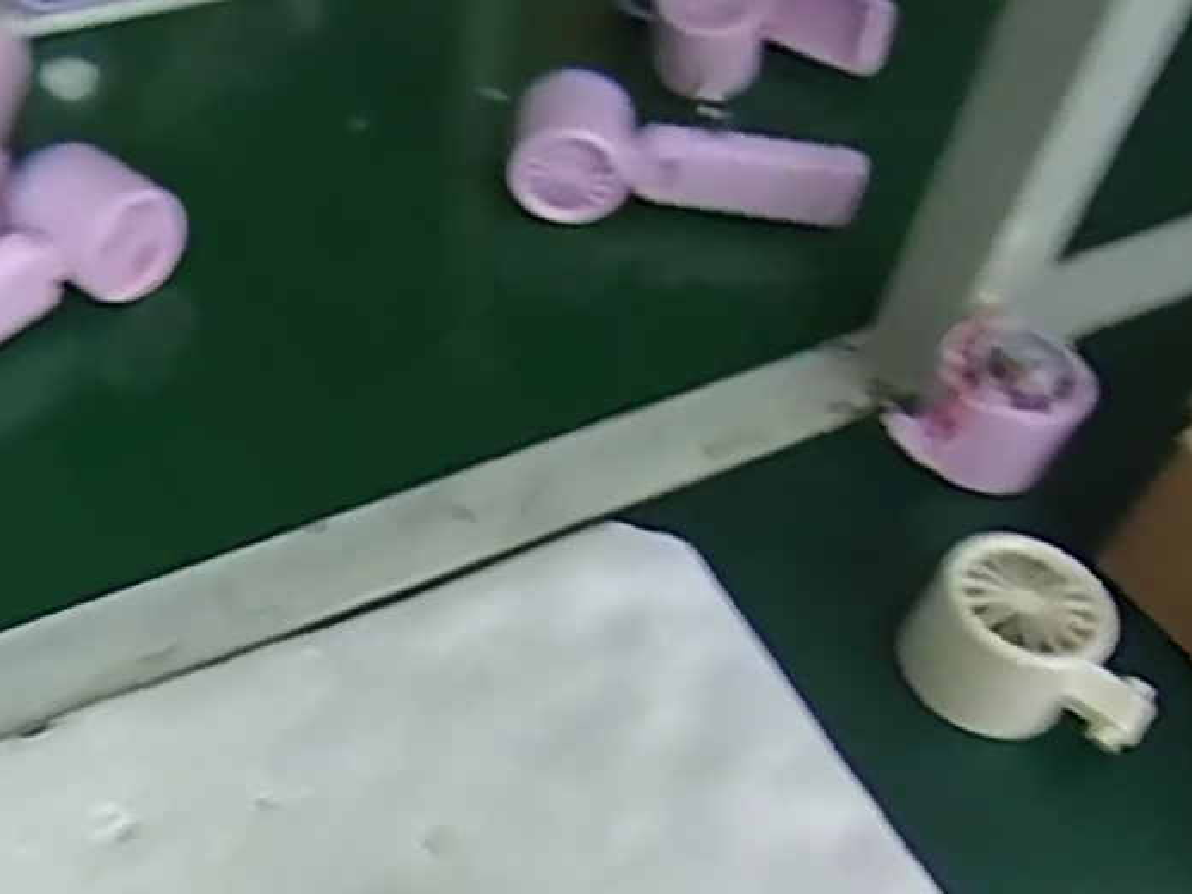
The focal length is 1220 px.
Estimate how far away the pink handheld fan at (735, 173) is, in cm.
60.0
